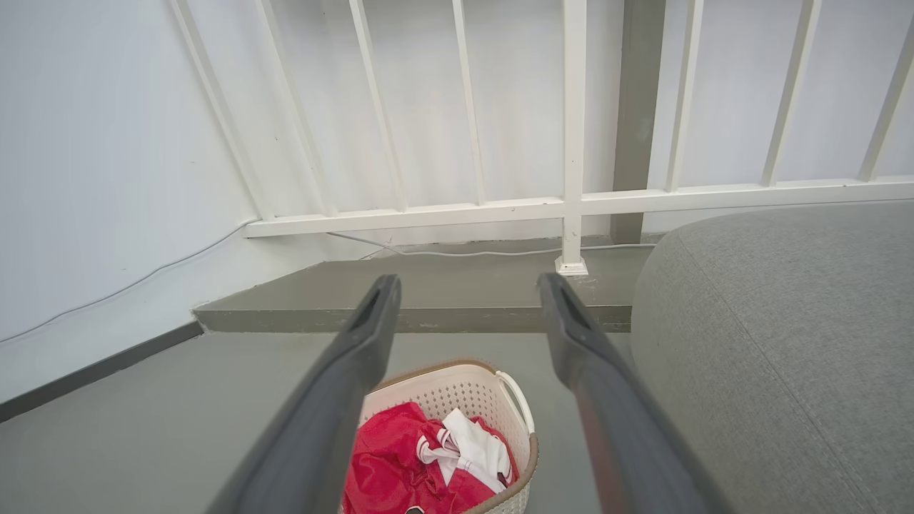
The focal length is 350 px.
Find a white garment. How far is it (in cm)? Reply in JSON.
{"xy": [474, 450], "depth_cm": 49.7}
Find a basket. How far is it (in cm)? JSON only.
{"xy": [461, 384], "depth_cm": 57.5}
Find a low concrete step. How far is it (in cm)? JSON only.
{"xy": [468, 293], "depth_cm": 85.0}
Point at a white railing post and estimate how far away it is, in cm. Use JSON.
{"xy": [569, 263], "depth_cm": 85.5}
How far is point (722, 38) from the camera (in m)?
0.77
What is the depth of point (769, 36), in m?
0.75
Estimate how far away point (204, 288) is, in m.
0.96
